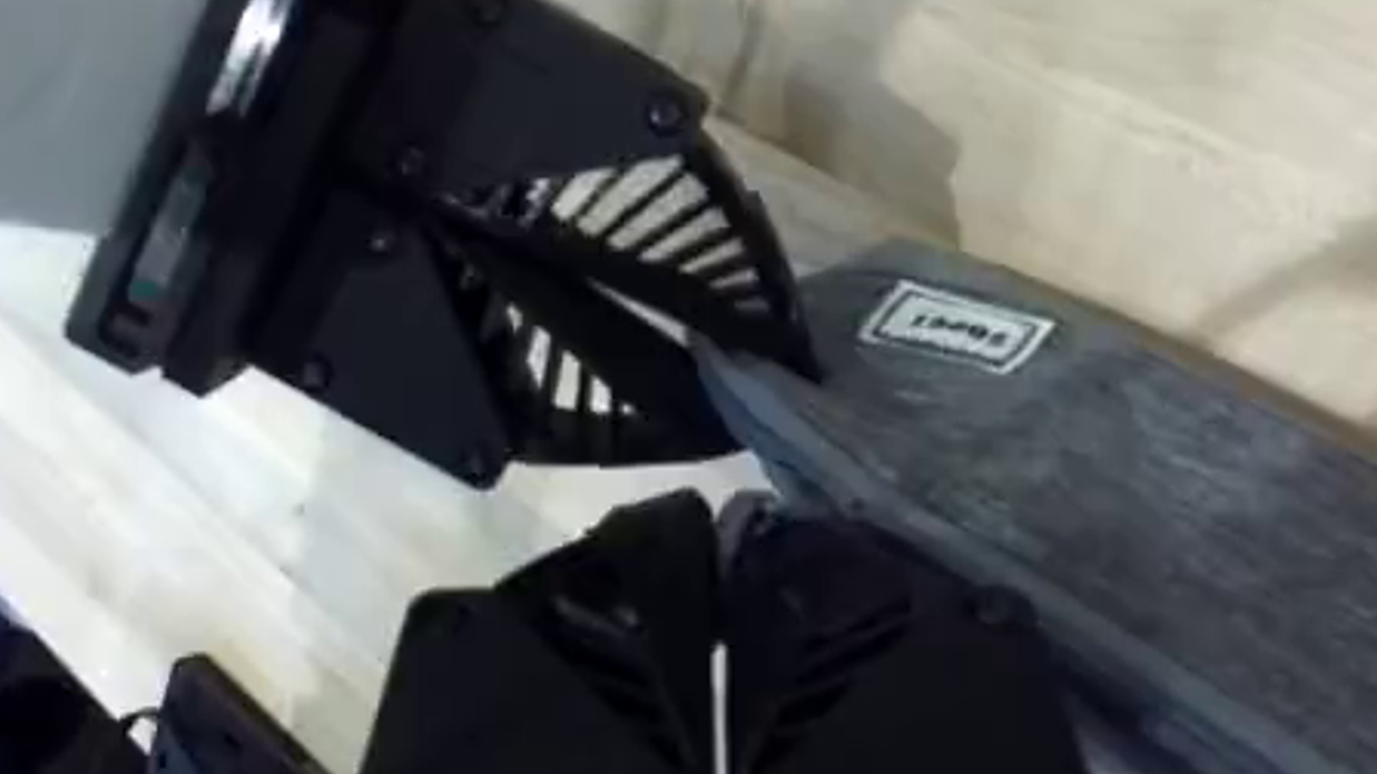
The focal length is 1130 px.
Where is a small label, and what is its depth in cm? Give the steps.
Pixel: (960, 330)
Edge pixels: (873, 307), (1037, 347)
Apparent size = √((1037 − 873)² + (347 − 307)²) = 169 px
Physical size ≈ 3.6 cm
Distance from the camera = focal length × physical size ÷ apparent size = 1130 × 3.6 ÷ 169 = 24.1 cm
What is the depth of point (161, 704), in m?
0.477
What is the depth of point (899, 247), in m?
0.279
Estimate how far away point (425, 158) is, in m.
0.196
